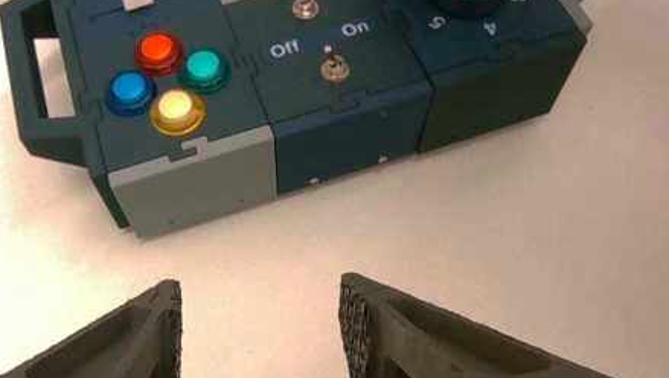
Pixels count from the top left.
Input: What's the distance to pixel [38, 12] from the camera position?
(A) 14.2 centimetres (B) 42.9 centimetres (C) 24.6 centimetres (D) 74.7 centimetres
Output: (B)
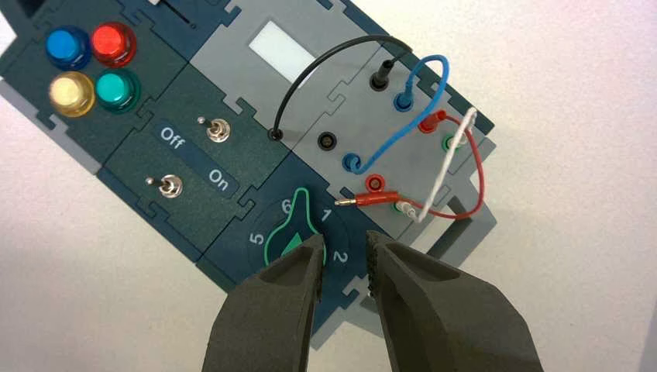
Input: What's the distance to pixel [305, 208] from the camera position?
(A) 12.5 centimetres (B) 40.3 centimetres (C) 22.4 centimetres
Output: (C)
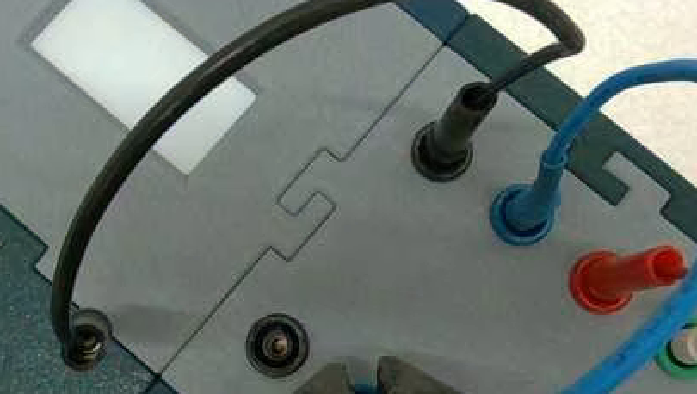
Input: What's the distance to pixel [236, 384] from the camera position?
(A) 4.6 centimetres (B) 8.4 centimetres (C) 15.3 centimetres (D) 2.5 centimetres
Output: (C)
